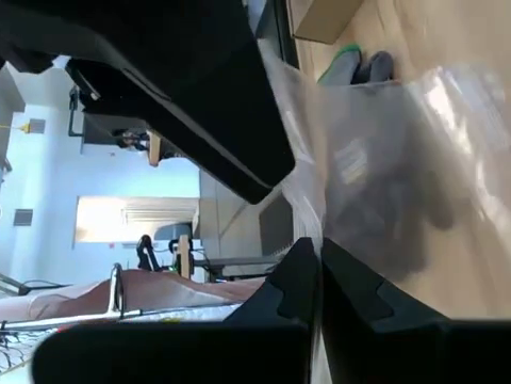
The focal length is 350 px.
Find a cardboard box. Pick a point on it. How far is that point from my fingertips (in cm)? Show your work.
Where the fingertips would meet: at (316, 255), depth ≈ 11.0 cm
Cardboard box: at (320, 17), depth ≈ 36.0 cm
Ahead = object depth − fingertip depth = 36.0 − 11.0 = 25.0 cm
Right of the fingertips ≈ 2.8 cm
Down from the fingertips ≈ -20.5 cm
Straight-line distance = √(ahead² + right² + down²) = √(25.0² + 2.8² + (-20.5)²) = 32.5 cm
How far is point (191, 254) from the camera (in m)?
2.083
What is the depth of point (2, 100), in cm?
399.8
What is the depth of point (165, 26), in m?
0.078
